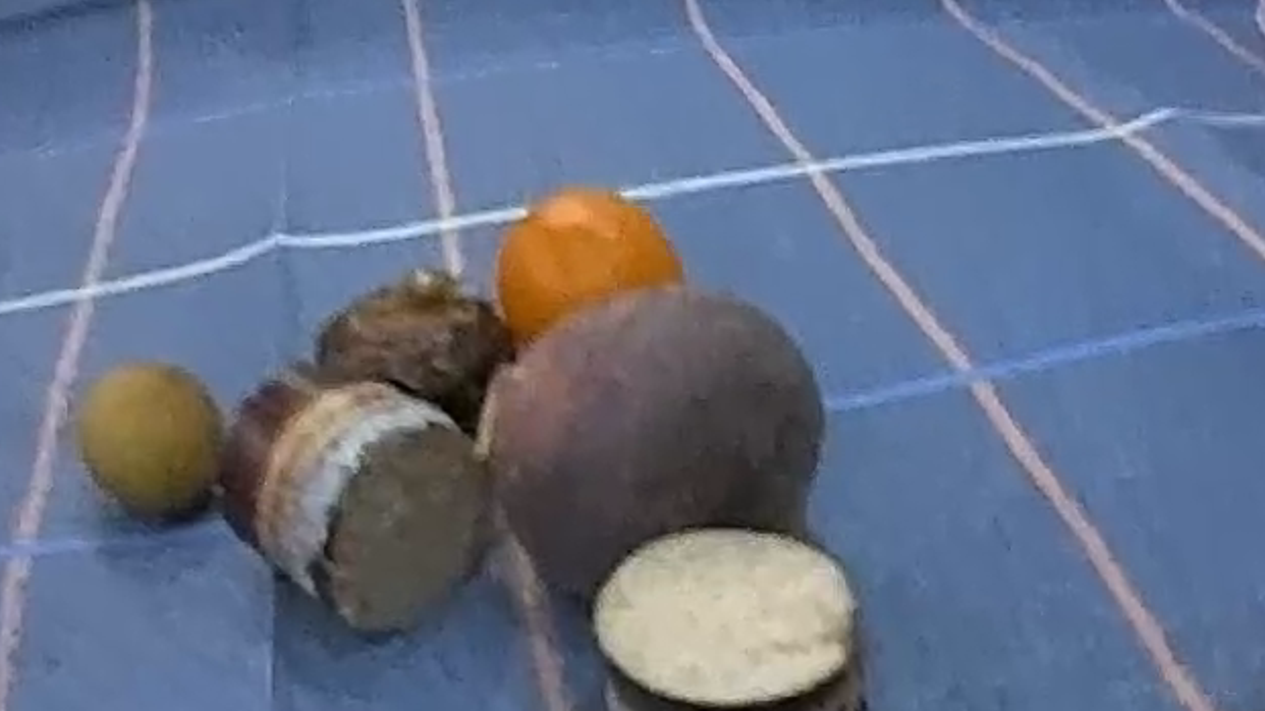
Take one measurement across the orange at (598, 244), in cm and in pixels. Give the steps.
Actual size ≈ 3.1 cm
Opposite edges: (498, 286), (654, 222)
Size in pixels = √((654 − 498)² + (286 − 222)²) = 169 px
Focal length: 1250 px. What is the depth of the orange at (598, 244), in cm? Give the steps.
Distance = focal length × actual size / size in pixels = 1250 × 3.1 / 169 = 22.9 cm
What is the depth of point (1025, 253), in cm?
27.2
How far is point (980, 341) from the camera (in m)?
0.25
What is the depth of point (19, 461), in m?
0.21
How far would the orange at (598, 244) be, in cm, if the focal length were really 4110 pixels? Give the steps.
Distance = focal length × actual size / size in pixels = 4110 × 3.1 / 169 = 75.4 cm
